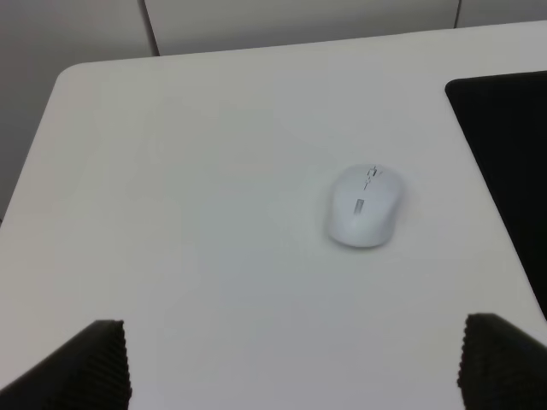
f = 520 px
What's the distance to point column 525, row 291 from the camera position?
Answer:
14.9 inches
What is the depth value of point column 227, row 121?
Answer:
20.4 inches
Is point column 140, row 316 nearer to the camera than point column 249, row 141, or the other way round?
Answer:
Point column 140, row 316
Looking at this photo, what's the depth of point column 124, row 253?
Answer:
16.5 inches
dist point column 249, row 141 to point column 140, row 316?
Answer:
7.8 inches
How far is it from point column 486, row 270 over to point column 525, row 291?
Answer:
1.1 inches
